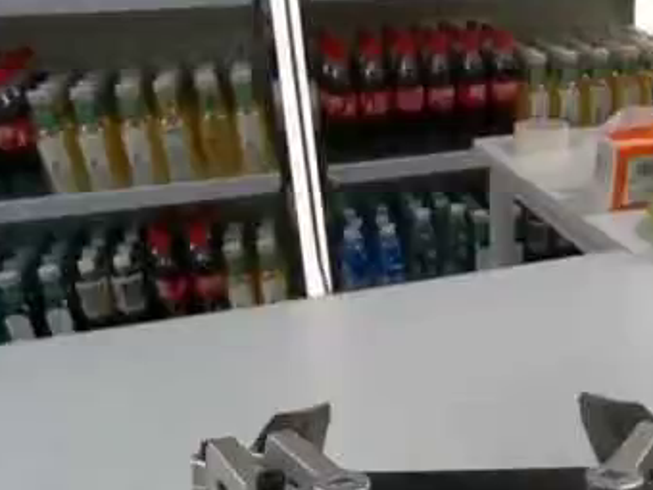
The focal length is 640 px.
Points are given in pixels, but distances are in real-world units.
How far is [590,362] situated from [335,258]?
34.77 inches

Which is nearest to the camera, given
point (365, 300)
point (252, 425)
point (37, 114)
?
point (252, 425)

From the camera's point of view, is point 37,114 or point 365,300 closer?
point 365,300

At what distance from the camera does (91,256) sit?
1.411 m

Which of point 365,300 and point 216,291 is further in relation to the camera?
point 216,291

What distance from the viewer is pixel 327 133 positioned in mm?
1343

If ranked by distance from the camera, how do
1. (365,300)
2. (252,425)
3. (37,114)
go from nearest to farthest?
(252,425) → (365,300) → (37,114)

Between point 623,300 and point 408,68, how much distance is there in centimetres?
87.1

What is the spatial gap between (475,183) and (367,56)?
43.7 centimetres

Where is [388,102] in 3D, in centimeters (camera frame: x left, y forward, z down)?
(-13.3, 133.5, -29.3)

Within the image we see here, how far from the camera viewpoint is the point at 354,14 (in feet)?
5.055

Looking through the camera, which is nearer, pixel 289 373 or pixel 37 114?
pixel 289 373

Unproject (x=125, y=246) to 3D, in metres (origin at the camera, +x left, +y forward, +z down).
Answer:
(0.413, 1.438, 0.007)

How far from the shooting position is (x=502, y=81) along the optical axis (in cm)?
133.4

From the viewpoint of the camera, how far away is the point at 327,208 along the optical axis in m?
1.270

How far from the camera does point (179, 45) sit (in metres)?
1.578

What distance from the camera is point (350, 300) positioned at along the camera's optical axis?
62.4 cm

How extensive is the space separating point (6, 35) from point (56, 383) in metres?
1.215

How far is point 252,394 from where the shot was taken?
0.496 m

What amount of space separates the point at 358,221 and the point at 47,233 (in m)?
0.703

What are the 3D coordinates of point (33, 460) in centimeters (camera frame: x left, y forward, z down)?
(19.3, 45.7, 14.4)

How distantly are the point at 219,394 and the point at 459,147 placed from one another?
3.250 feet

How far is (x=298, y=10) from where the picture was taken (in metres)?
1.144
